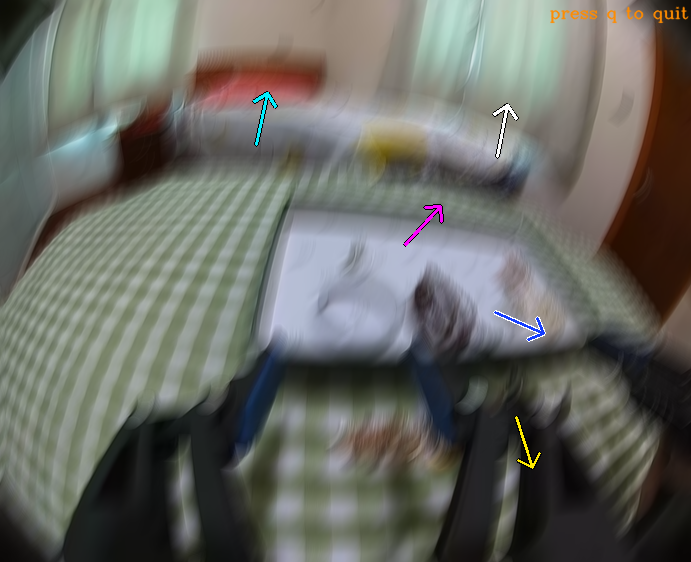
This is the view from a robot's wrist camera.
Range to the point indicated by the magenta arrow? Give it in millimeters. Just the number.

389

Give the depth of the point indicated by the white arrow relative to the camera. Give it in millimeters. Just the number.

1144

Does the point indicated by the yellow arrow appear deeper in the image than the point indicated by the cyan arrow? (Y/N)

N

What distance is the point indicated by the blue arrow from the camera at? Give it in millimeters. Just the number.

220

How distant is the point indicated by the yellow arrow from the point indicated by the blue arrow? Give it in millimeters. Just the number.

232

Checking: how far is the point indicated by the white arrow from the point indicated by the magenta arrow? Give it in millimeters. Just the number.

1475

